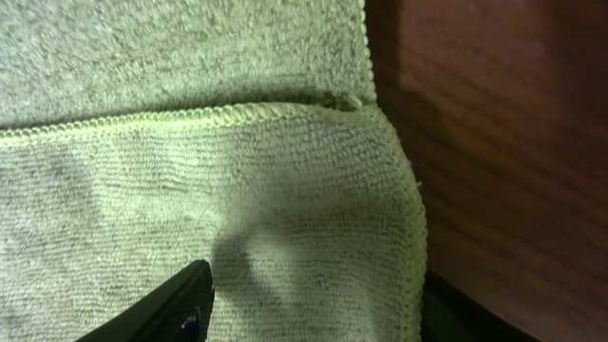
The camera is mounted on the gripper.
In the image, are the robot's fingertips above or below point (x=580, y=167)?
below
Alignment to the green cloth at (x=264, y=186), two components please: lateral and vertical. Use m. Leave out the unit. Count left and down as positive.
[0.011, -0.029]
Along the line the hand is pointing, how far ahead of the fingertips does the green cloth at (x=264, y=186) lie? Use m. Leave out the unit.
0.008
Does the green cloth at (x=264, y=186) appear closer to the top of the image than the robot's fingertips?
yes
